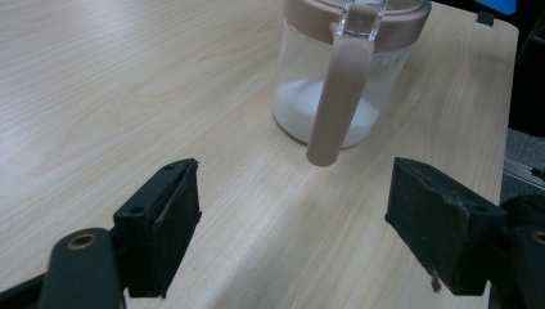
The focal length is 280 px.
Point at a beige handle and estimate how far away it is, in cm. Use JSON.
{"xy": [351, 59], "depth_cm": 11.8}
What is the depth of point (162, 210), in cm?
7.1
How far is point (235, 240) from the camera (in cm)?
15.0
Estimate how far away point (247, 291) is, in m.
0.134
